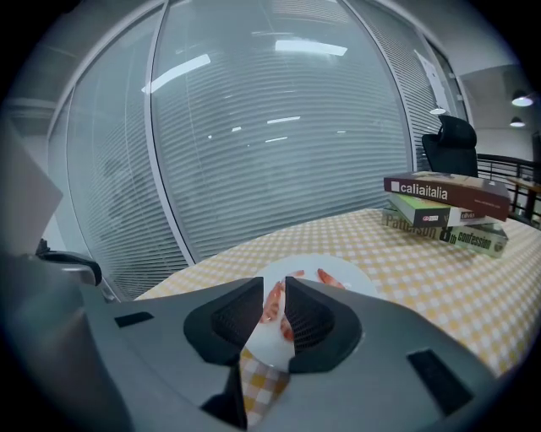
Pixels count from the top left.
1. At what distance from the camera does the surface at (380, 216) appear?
26.0 cm
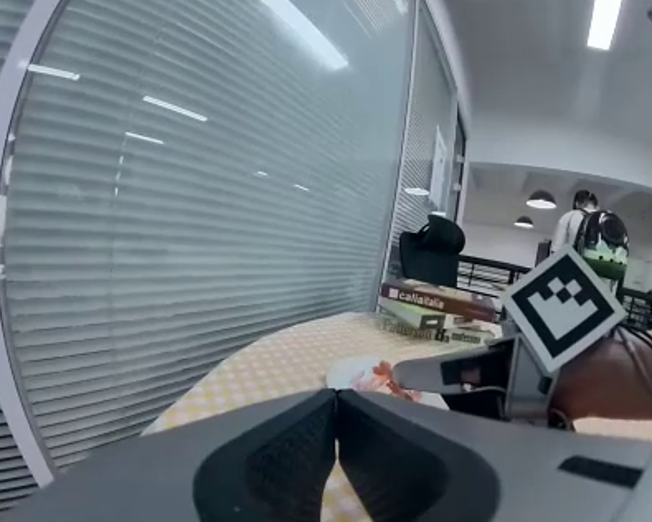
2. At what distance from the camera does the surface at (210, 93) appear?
35.6 cm
